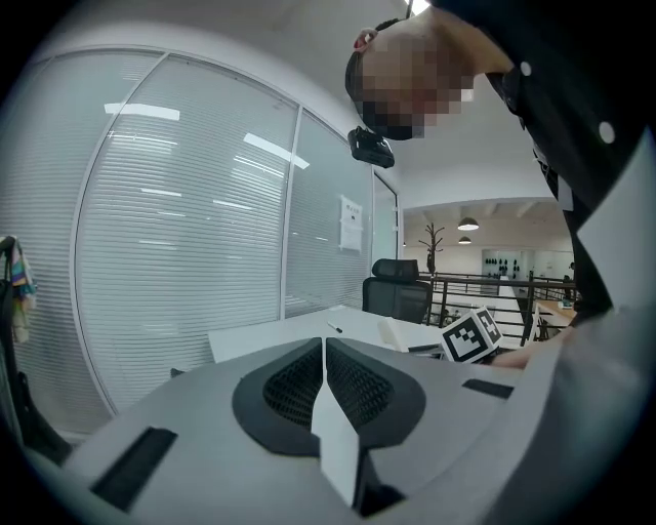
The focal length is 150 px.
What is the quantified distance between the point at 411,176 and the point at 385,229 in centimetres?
121.0

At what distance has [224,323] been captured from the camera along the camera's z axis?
0.670 meters

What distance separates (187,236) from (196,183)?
258mm

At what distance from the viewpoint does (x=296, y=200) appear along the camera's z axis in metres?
0.951

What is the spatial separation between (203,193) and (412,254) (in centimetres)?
521.3

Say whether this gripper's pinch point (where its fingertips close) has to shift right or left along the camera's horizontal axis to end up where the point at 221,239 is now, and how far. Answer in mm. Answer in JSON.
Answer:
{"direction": "left", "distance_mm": 512}

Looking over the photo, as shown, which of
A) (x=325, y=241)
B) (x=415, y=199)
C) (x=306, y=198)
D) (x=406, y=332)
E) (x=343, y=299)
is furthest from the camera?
(x=415, y=199)

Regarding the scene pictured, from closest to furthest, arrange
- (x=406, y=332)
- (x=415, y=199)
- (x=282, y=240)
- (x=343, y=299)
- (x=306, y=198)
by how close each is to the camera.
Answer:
1. (x=406, y=332)
2. (x=282, y=240)
3. (x=306, y=198)
4. (x=343, y=299)
5. (x=415, y=199)

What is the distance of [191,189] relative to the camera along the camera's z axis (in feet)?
1.790

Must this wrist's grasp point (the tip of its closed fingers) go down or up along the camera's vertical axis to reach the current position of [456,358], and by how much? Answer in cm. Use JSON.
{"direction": "down", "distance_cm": 8.0}

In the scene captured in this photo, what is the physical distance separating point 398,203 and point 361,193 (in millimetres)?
1201

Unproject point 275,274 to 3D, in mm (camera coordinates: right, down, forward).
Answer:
(-292, 64, 873)

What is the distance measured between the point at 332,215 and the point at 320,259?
37.2cm

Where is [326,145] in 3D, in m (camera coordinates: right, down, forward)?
(0.007, -0.999, 1.124)

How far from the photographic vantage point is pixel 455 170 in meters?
1.757

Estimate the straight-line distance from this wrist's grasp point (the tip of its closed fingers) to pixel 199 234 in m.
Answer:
0.784

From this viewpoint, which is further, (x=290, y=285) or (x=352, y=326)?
(x=290, y=285)

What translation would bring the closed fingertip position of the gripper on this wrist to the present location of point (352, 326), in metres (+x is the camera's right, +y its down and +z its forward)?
(0.139, 0.300, 0.711)

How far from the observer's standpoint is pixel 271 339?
62.5 centimetres

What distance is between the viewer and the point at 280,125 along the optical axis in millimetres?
827

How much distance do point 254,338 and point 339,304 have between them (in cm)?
79.9

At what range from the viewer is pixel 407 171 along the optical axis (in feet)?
7.533

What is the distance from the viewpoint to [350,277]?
138.1cm

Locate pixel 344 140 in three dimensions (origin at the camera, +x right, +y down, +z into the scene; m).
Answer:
(0.188, -1.195, 1.278)

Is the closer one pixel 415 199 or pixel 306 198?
pixel 306 198

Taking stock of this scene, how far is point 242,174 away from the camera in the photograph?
0.711 m

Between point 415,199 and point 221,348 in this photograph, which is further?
point 415,199
